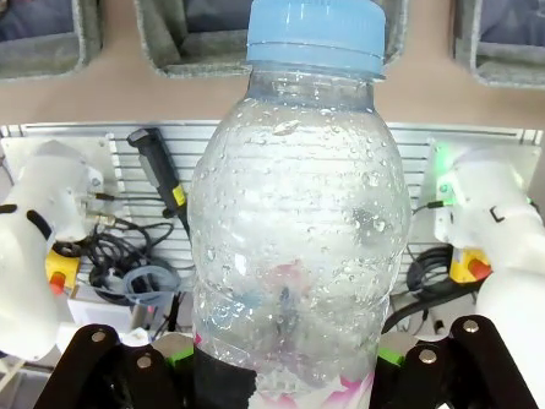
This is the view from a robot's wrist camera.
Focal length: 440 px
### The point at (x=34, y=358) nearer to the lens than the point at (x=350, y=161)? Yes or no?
No.

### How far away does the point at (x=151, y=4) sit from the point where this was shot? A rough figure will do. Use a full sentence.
The point at (x=151, y=4) is at a depth of 45 cm.

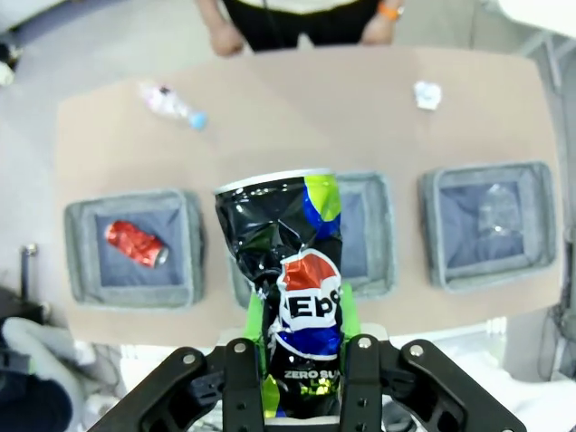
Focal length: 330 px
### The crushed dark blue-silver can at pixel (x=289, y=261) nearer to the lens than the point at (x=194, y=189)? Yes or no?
Yes.

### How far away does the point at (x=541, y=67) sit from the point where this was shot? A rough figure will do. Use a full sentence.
The point at (x=541, y=67) is at a depth of 146 cm.

